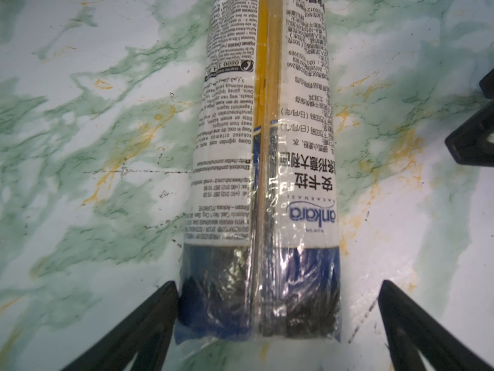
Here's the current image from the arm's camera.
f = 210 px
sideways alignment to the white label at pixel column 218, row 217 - 1.0 inches left
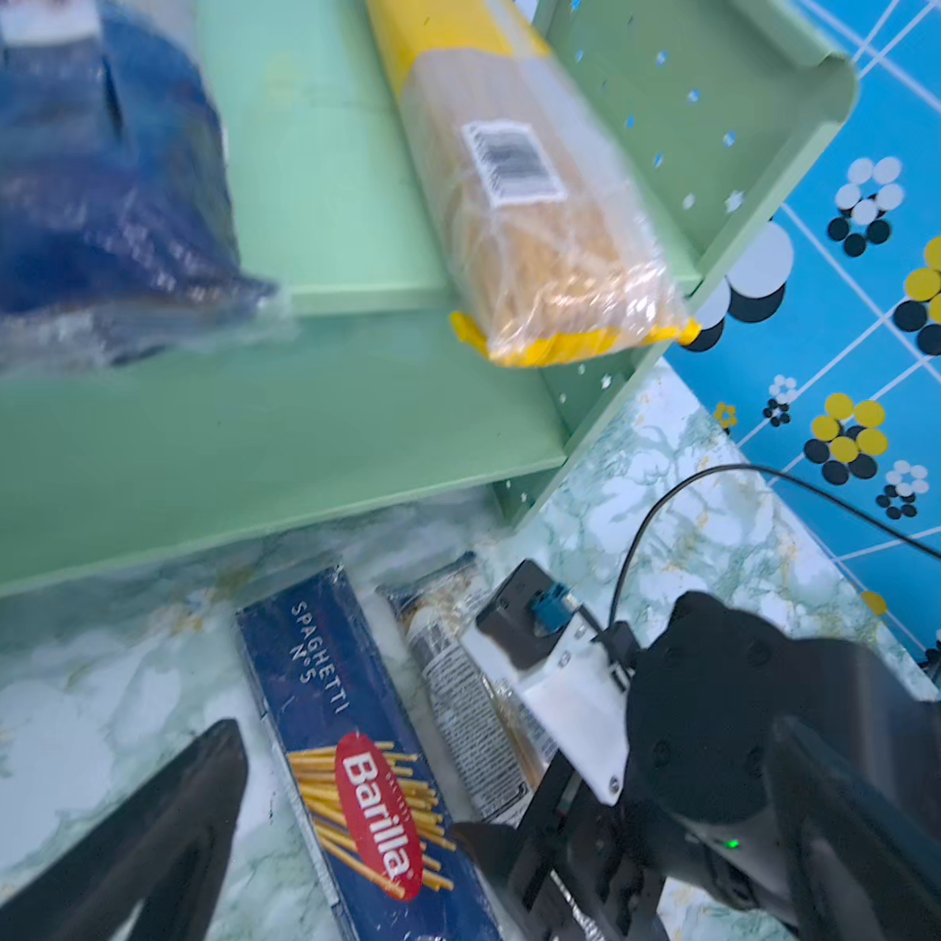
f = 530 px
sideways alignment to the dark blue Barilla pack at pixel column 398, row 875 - 2.0 inches left
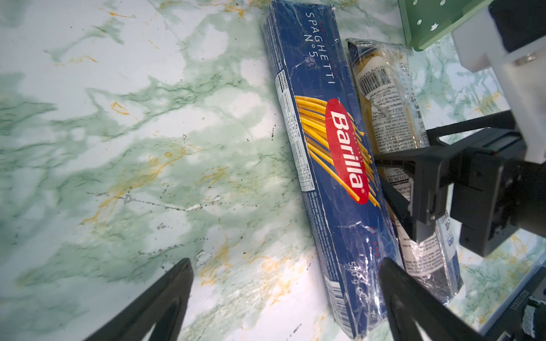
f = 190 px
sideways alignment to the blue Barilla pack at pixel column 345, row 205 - 2.0 inches right
